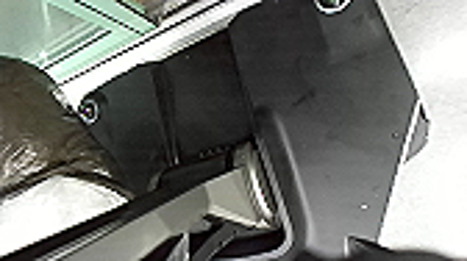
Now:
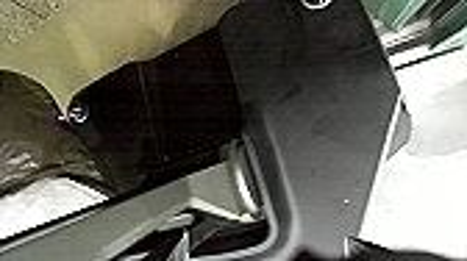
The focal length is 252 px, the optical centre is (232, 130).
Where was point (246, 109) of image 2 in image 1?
[258, 113]
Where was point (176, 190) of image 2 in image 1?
[194, 198]
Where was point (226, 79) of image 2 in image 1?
[239, 82]
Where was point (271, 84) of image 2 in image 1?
[284, 88]
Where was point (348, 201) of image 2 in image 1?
[366, 206]
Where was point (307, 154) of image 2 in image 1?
[321, 159]
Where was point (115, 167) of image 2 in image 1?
[124, 170]
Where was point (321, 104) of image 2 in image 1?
[336, 108]
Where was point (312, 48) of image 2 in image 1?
[328, 52]
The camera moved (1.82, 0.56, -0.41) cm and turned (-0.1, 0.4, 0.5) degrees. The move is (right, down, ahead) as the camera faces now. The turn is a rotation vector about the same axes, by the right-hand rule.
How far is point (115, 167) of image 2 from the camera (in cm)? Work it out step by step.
Same point in image 1: (124, 170)
Lens distortion: small
Corrected for the turn = (124, 170) rotated by (0.1, -0.4, -0.5) degrees = (122, 171)
Shift in x = 122 - 115 = 7 px, too small to triangulate
Depth ≈ 51.9 cm
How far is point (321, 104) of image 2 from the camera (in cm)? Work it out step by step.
Same point in image 1: (336, 108)
Lens distortion: small
Corrected for the turn = (336, 108) rotated by (0.1, -0.4, -0.5) degrees = (334, 107)
Shift in x = 334 - 321 = 13 px
Pixels from centre = 334 - 232 = 102 px
Depth = (focal length · move right - pixels from centre · move ahead) / shift = (252 · 1.82 - 102 · (-0.41)) / 13 = (458.64 - (-41.82)) / 13 = 500.46 / 13 = 38.5 cm
